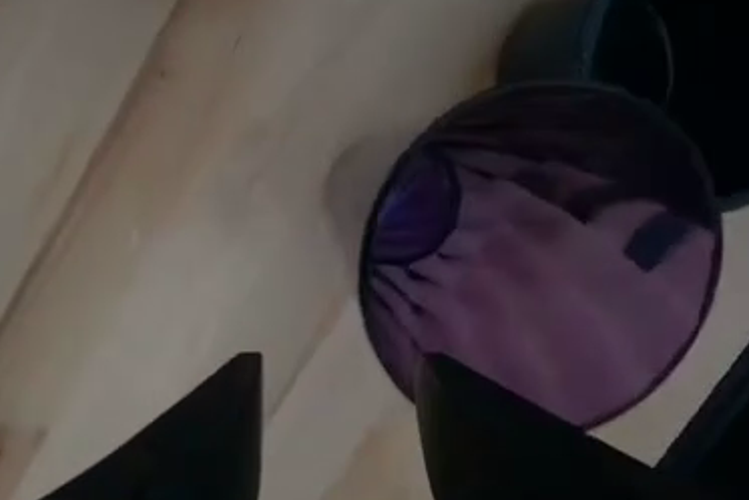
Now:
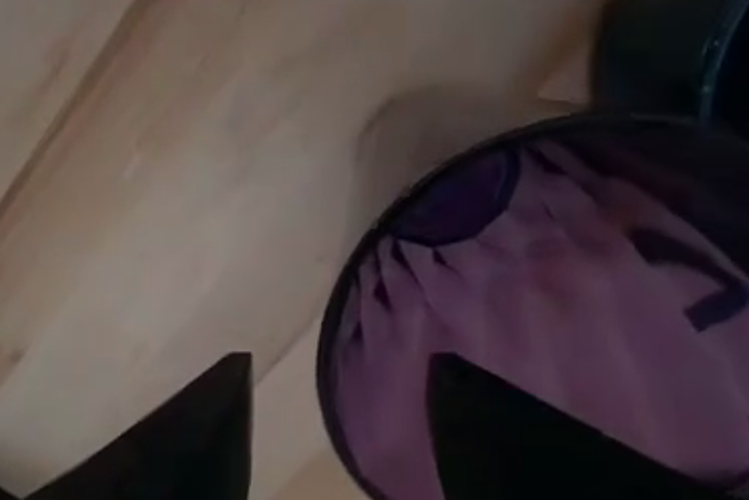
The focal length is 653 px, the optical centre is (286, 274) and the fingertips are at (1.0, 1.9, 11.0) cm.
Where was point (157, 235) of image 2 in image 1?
[161, 300]
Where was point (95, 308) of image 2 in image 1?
[111, 377]
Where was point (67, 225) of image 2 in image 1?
[79, 303]
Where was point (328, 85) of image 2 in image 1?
[293, 144]
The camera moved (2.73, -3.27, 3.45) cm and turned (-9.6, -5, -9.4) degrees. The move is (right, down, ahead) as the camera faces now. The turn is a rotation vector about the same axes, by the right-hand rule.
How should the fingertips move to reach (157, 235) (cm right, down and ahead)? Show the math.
Same point in image 1: (161, 300)
Lens distortion: small
With the camera's turn undone = (161, 300) rotated by (9.6, 5, 9.4) degrees = (225, 175)
Shift in x = 225 - 157 = 68 px
Pixels from centre = 225 - 286 = -61 px
Depth = (focal length × move right - pixels from centre × move ahead) / shift = (653 × 2.73 - (-61) × 3.45) / 68 = (1782.69 - (-210.45)) / 68 = 1993.14 / 68 = 29.3 cm
Right of the camera = (x - centre x) × depth / focal length = (157 - 286) × 29.3 / 653 = -5.8 cm
Down from the camera = (y - centre y) × depth / focal length = (235 - 274) × 29.3 / 653 = -1.7 cm
From the fingertips = (right, down, depth) - fingertips = (-5.8, -1.7, 29.3) - (1.0, 1.9, 11.0) = (-6.8, -3.6, 18.3) cm
Would the fingertips close on that exact spot? no
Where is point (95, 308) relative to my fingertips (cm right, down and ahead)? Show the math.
Same point in image 1: (111, 377)
Lens distortion: small
With the camera's turn undone = (111, 377) rotated by (9.6, 5, 9.4) degrees = (167, 242)
Shift in x = 167 - 95 = 72 px
Pixels from centre = 167 - 286 = -119 px
Depth = (focal length × move right - pixels from centre × move ahead) / shift = (653 × 2.73 - (-119) × 3.45) / 72 = (1782.69 - (-410.55)) / 72 = 2193.24 / 72 = 30.5 cm
Right of the camera = (x - centre x) × depth / focal length = (95 - 286) × 30.5 / 653 = -8.9 cm
Down from the camera = (y - centre y) × depth / focal length = (308 - 274) × 30.5 / 653 = 1.6 cm
From the fingertips = (right, down, depth) - fingertips = (-8.9, 1.6, 30.5) - (1.0, 1.9, 11.0) = (-9.9, -0.3, 19.5) cm
Would the fingertips close on that exact spot? no
